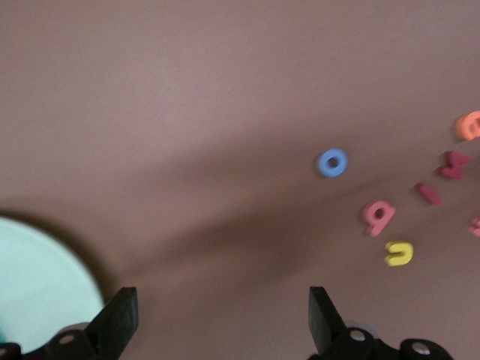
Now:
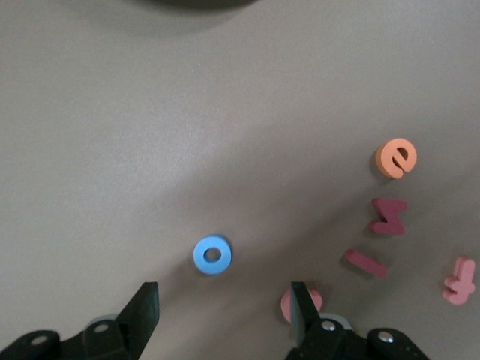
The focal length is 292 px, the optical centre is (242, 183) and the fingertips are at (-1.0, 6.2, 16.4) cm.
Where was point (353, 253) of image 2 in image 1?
[421, 186]
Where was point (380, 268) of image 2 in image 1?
[439, 199]
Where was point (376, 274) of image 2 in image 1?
[433, 202]
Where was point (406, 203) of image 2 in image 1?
[468, 159]
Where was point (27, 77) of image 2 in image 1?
out of view
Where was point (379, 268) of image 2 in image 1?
[438, 199]
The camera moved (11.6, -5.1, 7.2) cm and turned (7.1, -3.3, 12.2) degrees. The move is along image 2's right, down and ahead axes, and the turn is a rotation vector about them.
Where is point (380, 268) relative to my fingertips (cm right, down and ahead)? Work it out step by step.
Match in image 1: (439, 199)
Lens distortion: small
Corrected for the turn = (439, 199) rotated by (-7.1, 3.3, -12.2) degrees = (468, 191)
Shift in x = 468 - 380 = 88 px
Pixels from centre = 468 - 242 = 226 px
Depth = (focal length * move right - pixels from centre * move ahead) / shift = (292 * 11.6 - 226 * 7.2) / 88 = (3387.2 - 1627.2) / 88 = 1760 / 88 = 20.0 cm
Right of the camera: about 9.6 cm
Down from the camera: about 5.9 cm
Offset = (right, down, depth) - fingertips = (9.6, 5.9, 20.0) - (-1.0, 6.2, 16.4) = (10.6, -0.3, 3.6) cm
Would the fingertips close on that exact spot? no
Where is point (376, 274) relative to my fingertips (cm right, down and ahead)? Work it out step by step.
Match in image 1: (433, 202)
Lens distortion: small
Corrected for the turn = (433, 202) rotated by (-7.1, 3.3, -12.2) degrees = (463, 195)
Shift in x = 463 - 376 = 87 px
Pixels from centre = 463 - 242 = 221 px
Depth = (focal length * move right - pixels from centre * move ahead) / shift = (292 * 11.6 - 221 * 7.2) / 87 = (3387.2 - 1591.2) / 87 = 1796 / 87 = 20.6 cm
Right of the camera = (x - centre x) * depth / focal length = (376 - 242) * 20.6 / 292 = 9.5 cm
Down from the camera = (y - centre y) * depth / focal length = (274 - 183) * 20.6 / 292 = 6.4 cm
Offset = (right, down, depth) - fingertips = (9.5, 6.4, 20.6) - (-1.0, 6.2, 16.4) = (10.5, 0.2, 4.2) cm
Would the fingertips close on that exact spot? no
